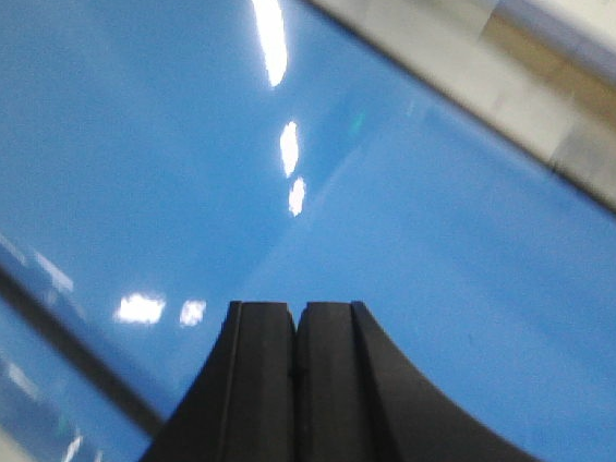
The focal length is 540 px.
**Compute the depth of point <365, 396> in camera coordinates.**
8.8 centimeters

**Compute the depth of point <389, 436> in camera coordinates.**
7.3 centimeters

**Compute the depth of point <257, 401> in camera coordinates.**
8.4 centimeters

**Compute the depth of point <347, 336> in camera coordinates.**
10.2 centimeters

